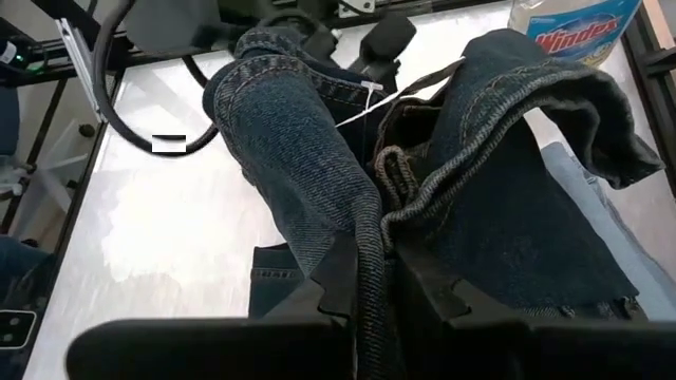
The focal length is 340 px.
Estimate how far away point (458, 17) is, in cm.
45.2
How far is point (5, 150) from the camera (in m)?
1.19
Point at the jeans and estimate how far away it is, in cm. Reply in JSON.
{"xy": [322, 164], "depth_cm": 11.0}
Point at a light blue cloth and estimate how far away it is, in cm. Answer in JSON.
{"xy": [560, 163], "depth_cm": 32.4}
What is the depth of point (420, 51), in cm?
44.8
